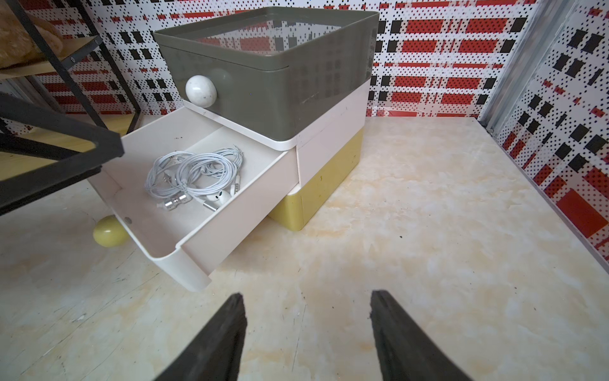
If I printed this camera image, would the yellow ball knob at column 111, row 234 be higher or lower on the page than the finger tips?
higher
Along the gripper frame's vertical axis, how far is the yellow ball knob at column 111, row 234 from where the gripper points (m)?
down: 0.038 m
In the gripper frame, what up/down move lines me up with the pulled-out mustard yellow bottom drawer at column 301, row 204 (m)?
down: 0.055 m
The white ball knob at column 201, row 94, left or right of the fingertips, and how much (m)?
left: 0.107 m
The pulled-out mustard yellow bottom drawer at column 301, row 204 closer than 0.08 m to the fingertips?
no
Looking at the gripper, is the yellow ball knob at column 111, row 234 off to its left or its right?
left
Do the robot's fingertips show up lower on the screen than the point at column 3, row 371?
no
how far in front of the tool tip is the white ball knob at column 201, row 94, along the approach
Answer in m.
0.165 m
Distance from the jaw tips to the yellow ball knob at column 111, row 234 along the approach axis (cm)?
9.5 cm
